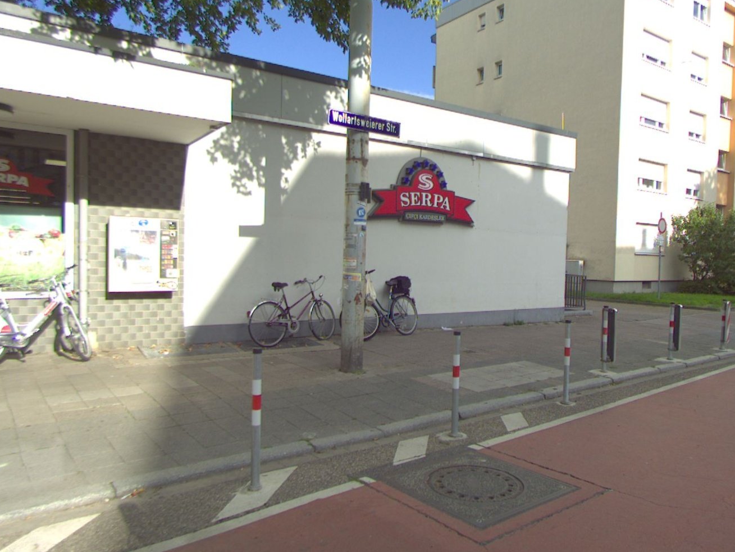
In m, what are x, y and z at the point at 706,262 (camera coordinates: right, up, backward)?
(15.16, 0.59, -24.33)

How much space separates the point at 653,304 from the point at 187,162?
1719 cm

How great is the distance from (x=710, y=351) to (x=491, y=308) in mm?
4193

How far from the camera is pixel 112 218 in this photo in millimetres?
8129

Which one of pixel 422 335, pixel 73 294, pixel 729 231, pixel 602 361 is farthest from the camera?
pixel 729 231

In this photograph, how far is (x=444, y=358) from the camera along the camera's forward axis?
26.7ft

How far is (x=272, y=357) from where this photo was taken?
793 cm

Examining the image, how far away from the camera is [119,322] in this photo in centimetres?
818

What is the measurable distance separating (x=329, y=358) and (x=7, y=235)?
449 cm

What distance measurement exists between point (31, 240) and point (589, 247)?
2218cm

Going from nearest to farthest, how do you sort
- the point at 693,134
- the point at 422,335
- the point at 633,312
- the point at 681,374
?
the point at 681,374 → the point at 422,335 → the point at 633,312 → the point at 693,134

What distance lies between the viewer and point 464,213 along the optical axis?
11.4 m

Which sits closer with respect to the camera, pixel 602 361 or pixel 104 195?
pixel 104 195

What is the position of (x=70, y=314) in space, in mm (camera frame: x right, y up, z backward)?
(-3801, -475, -7304)

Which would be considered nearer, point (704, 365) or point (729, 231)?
point (704, 365)

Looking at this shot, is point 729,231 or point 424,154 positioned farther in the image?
point 729,231

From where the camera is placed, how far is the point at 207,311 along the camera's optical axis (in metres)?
8.86

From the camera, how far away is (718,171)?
27715 millimetres

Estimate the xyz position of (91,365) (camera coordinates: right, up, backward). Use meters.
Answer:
(-3.44, -1.07, -7.12)

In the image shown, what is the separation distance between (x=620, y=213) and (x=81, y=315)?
21735 mm

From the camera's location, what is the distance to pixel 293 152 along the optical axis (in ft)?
31.2

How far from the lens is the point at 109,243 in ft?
25.8

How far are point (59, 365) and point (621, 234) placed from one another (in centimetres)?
2206
